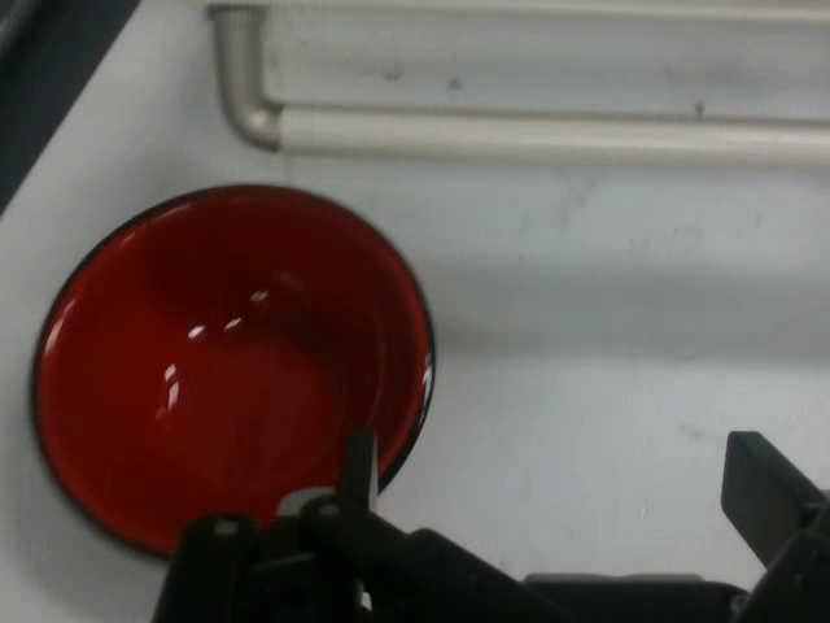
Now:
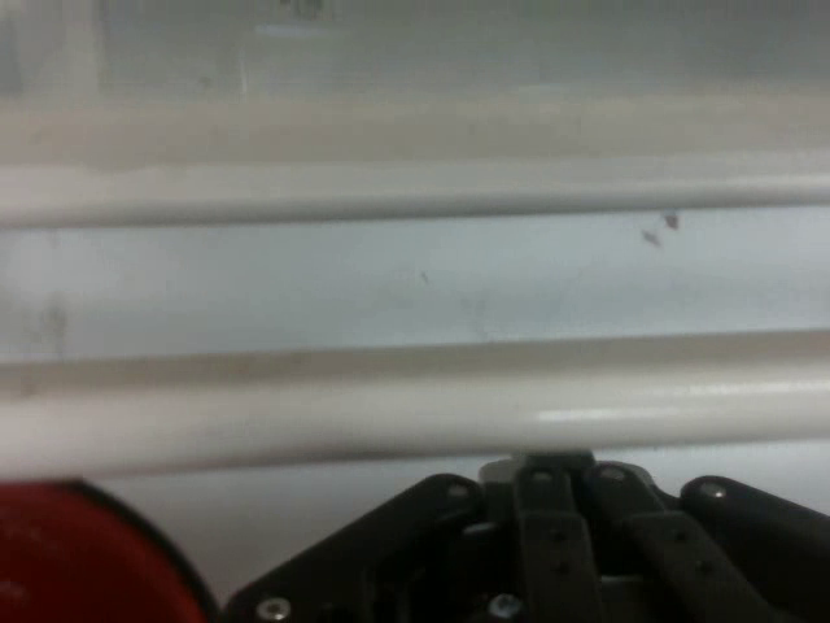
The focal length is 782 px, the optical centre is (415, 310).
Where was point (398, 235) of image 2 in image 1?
[504, 99]
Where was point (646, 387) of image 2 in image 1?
[659, 133]
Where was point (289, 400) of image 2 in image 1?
[464, 127]
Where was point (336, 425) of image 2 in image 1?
[488, 141]
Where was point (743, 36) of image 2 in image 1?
out of view
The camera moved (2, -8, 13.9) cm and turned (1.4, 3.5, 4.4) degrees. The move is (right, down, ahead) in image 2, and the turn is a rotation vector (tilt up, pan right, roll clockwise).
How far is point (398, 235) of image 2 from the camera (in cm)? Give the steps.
In image 1: (504, 99)
Lens distortion: small
Corrected for the turn = (504, 99) rotated by (-1.4, -3.5, -4.4) degrees = (440, 116)
Shift in y = 116 - 235 = -119 px
Pixels from centre = 116 - 310 = -194 px
Depth = (focal length * move down - pixels from centre * move ahead) / shift = (782 * (-8) - (-194) * 13.9) / (-119) = (-6256 - (-2696.6)) / (-119) = -3559.4 / (-119) = 29.9 cm
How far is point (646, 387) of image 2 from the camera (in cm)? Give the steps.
In image 1: (659, 133)
Lens distortion: small
Corrected for the turn = (659, 133) rotated by (-1.4, -3.5, -4.4) degrees = (593, 140)
Shift in y = 140 - 387 = -247 px
Pixels from centre = 140 - 310 = -170 px
Depth = (focal length * move down - pixels from centre * move ahead) / shift = (782 * (-8) - (-170) * 13.9) / (-247) = (-6256 - (-2363)) / (-247) = -3893 / (-247) = 15.8 cm
